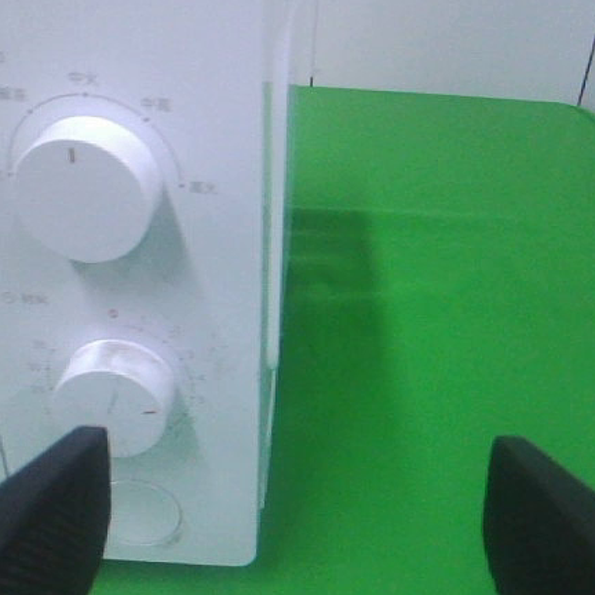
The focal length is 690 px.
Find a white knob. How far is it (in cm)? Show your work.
Location: (87, 179)
Opposite edges: (57, 252), (114, 123)
Size in the image = sqrt((114 - 57)^2 + (252 - 123)^2) = 141 px
True size: about 3.9 cm
Distance = focal length * true size / size in the image = 690 * 3.9 / 141 = 19.1 cm
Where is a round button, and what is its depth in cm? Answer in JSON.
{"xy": [145, 518], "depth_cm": 26.5}
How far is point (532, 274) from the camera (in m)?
0.542
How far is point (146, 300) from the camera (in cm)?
21.9
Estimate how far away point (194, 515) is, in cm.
26.5
